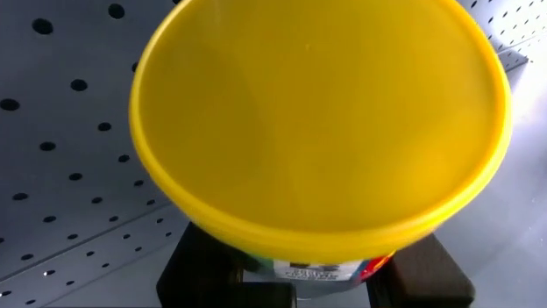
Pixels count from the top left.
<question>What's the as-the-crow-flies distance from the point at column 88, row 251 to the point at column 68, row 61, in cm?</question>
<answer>13.9</answer>
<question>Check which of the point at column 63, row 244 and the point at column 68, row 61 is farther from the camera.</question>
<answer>point at column 63, row 244</answer>
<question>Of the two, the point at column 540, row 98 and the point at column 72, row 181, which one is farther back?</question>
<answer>point at column 540, row 98</answer>
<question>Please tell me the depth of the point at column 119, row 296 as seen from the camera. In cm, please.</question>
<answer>21.0</answer>
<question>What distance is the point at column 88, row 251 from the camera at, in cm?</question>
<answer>20.3</answer>
